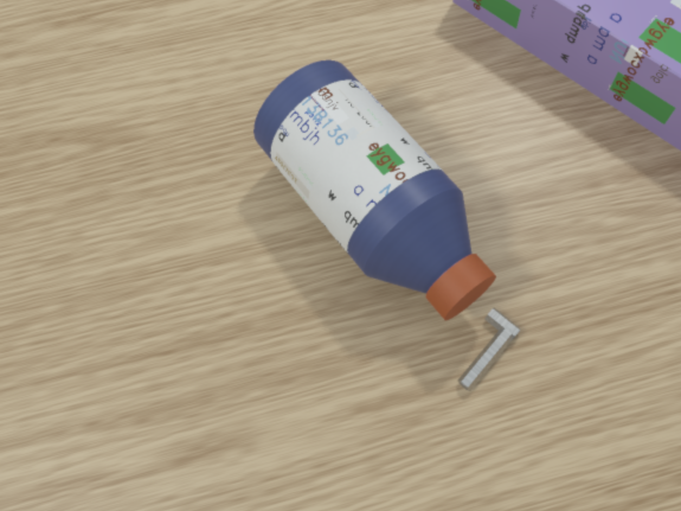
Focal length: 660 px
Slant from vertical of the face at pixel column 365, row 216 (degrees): 53°
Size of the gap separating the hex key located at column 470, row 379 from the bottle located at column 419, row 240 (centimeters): 1.1 centimetres
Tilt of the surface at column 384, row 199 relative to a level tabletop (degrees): 15°
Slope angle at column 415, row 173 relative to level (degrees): 22°
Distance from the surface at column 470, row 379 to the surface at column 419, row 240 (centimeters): 7.2 centimetres
